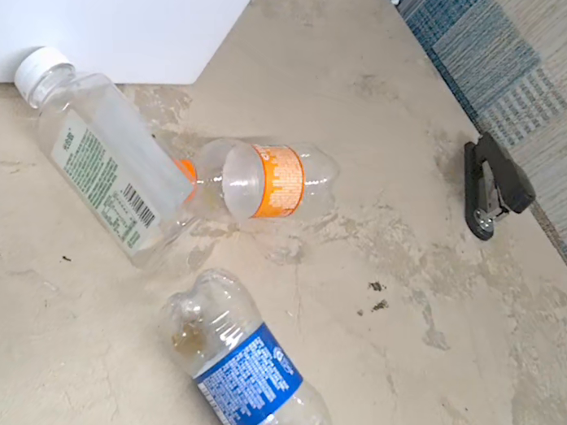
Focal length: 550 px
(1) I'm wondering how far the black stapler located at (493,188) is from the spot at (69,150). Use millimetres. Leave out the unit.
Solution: 497
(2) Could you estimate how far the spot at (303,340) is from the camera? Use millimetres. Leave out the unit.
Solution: 438
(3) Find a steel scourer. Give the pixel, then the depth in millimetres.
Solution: Not in this picture.
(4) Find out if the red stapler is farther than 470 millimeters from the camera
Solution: Not in frame.
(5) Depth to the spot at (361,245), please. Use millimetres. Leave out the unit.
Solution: 537
